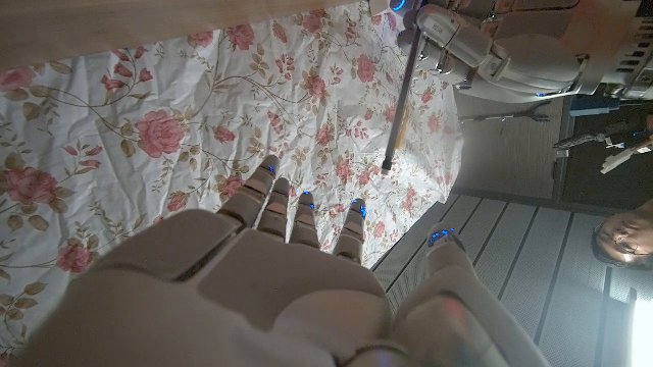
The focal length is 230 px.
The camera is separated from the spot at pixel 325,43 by 63.3cm.
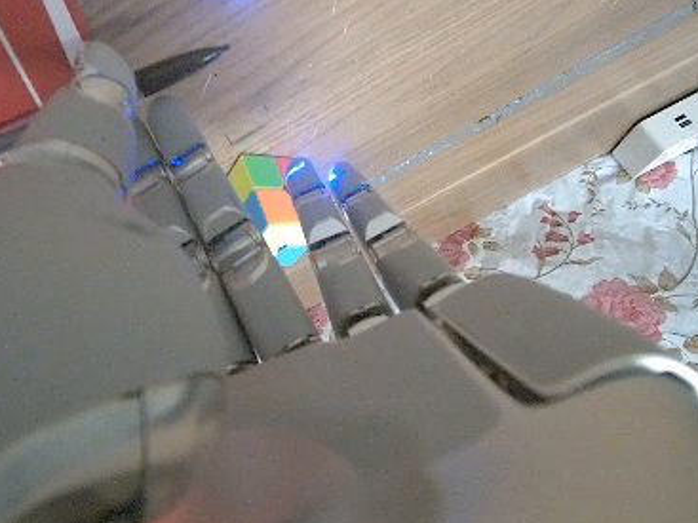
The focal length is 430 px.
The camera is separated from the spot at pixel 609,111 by 48.4cm.
